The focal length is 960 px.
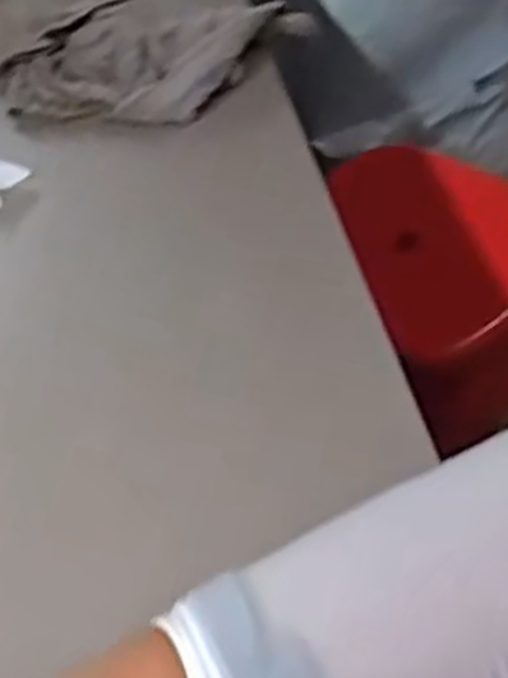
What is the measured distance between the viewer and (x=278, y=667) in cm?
29.7

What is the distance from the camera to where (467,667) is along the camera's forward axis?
0.320m

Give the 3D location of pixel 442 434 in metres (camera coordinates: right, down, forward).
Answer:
(0.181, 0.092, 0.951)

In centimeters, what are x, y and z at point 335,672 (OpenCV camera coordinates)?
(2.4, 10.2, 30.2)

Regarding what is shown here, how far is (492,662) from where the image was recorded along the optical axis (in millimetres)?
325

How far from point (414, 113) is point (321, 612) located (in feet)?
3.197

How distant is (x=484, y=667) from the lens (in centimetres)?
32.5

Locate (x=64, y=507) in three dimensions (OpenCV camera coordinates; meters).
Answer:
(-0.113, 0.100, 0.568)

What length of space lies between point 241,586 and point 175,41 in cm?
46.0

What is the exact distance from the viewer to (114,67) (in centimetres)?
66.8

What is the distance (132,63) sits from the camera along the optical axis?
2.201ft

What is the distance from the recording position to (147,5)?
0.680 m

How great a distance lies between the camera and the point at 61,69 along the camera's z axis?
0.685 m

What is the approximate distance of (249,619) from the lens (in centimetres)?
31.3
